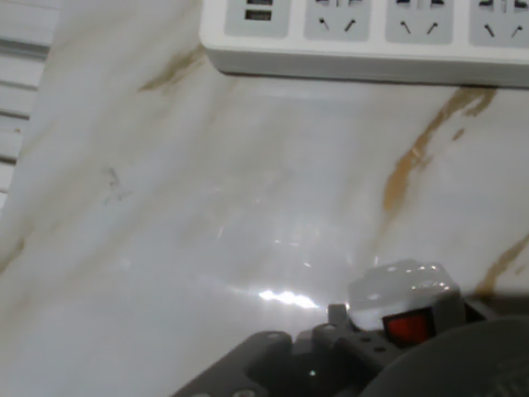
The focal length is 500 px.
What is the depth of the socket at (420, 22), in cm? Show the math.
True size ≈ 3.3 cm
Edges: (386, 22), (452, 22)
Apparent size = 452 - 386 = 66 px
Depth = focal length * true size / apparent size = 500 * 3.3 / 66 = 25.0 cm
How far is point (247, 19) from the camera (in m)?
0.262
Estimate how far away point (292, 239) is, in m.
0.270
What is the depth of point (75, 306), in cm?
27.1
